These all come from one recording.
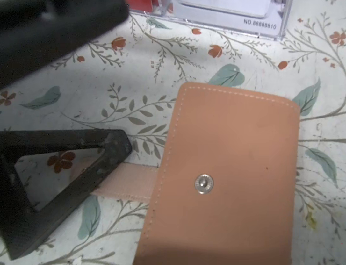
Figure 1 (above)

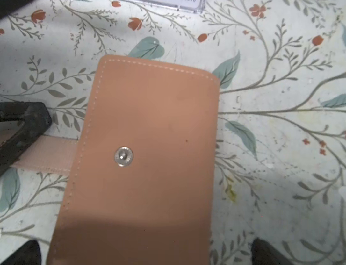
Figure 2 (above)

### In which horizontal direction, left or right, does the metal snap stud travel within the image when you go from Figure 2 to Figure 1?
right

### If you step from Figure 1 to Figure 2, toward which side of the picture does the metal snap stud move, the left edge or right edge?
left edge

